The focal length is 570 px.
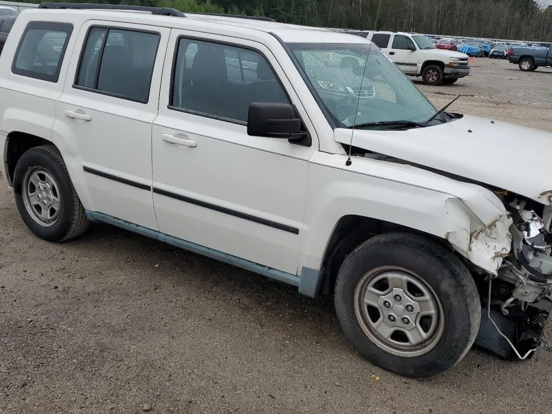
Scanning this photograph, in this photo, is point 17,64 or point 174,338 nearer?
point 174,338

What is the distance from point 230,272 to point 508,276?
221 centimetres

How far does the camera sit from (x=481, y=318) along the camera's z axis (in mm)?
3343

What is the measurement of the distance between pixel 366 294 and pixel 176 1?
238 feet

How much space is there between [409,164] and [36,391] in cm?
234

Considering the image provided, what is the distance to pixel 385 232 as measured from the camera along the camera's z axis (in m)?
3.51

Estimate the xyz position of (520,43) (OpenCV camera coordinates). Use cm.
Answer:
(2600, -1743, 5924)

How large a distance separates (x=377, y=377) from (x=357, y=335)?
258mm

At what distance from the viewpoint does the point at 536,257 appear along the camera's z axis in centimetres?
301

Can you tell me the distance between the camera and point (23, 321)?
3.76m

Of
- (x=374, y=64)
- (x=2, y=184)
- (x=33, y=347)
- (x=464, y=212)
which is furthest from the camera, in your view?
(x=2, y=184)

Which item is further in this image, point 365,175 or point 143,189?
point 143,189

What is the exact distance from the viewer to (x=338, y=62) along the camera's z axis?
3.78 meters

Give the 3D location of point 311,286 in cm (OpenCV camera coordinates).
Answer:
(22, 48, 346)

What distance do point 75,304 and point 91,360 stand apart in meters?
0.74

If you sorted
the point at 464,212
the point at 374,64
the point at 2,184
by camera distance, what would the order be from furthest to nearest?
1. the point at 2,184
2. the point at 374,64
3. the point at 464,212

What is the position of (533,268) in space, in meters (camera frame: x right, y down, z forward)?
(1.36, 0.32, 2.98)

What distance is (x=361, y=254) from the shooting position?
128 inches

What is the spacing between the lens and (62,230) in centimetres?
482

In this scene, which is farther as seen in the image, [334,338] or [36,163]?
[36,163]

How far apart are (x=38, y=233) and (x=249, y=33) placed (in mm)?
2666

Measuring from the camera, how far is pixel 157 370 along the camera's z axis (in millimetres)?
3294

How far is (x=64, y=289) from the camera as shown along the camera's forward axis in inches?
166
